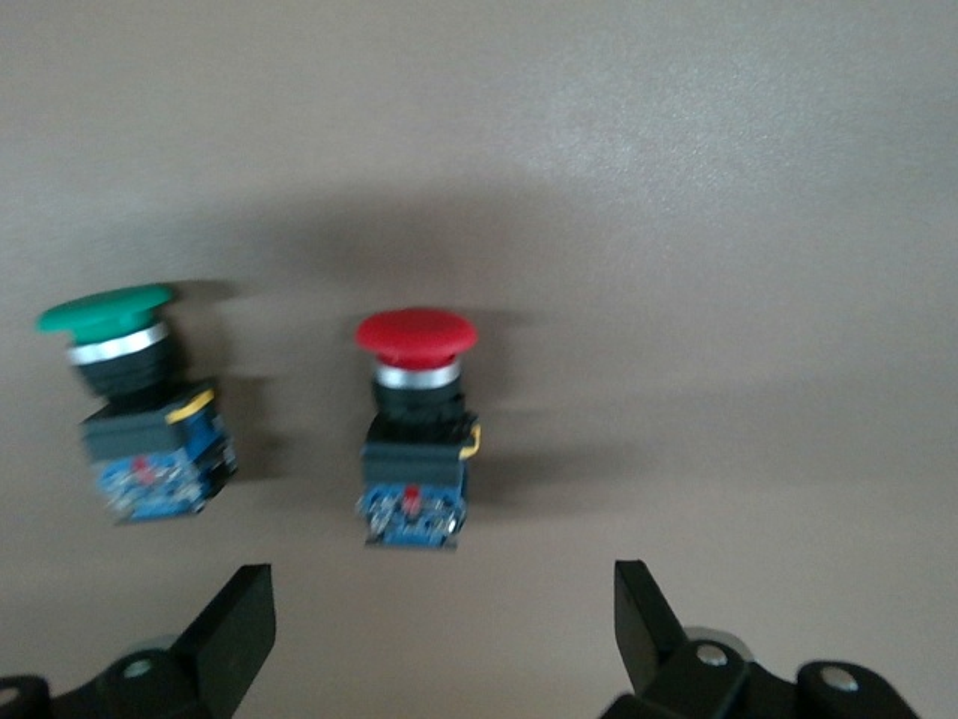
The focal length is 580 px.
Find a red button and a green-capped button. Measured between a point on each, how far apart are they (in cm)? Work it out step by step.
Red button: pixel (416, 337), depth ~ 18.5 cm
Green-capped button: pixel (117, 313), depth ~ 18.8 cm
Difference in the image plane ~ 9.9 cm
Depth difference = 18.8 - 18.5 = 0.3 cm
Distance = sqrt(difference in the image plane**2 + depth difference**2) = sqrt(9.9**2 + 0.3**2) = 9.9 cm
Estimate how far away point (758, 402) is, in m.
0.211
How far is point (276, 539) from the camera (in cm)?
23.8
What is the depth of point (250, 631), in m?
0.134
